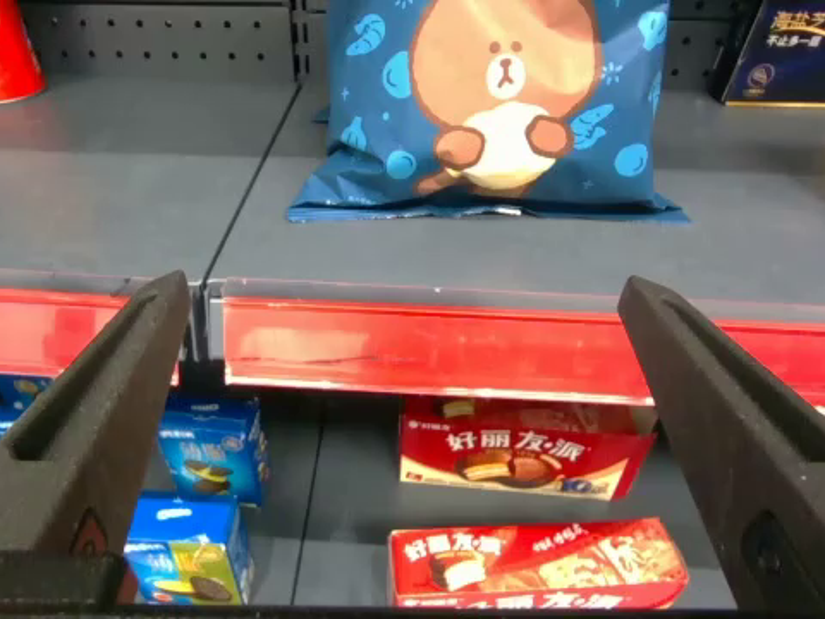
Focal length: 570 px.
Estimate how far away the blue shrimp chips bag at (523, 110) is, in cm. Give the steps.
True size ≈ 17.0 cm
Endpoints: (330, 110), (655, 110)
Size in the image = 655 - 330 = 325 px
Distance from the camera = focal length * true size / size in the image = 570 * 17.0 / 325 = 29.8 cm
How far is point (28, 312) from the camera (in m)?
0.272
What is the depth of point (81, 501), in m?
0.075
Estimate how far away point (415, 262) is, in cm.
27.9
